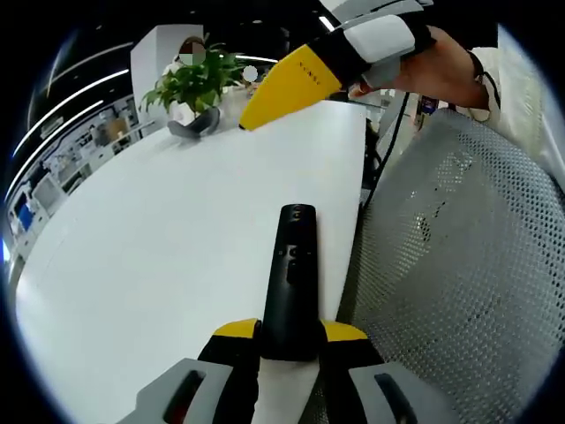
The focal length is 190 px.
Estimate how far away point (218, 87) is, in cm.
42.8
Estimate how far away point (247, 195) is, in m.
0.242
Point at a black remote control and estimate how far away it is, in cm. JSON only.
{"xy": [291, 320], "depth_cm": 10.9}
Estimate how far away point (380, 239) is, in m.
0.169
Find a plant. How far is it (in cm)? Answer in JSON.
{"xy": [195, 86], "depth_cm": 39.7}
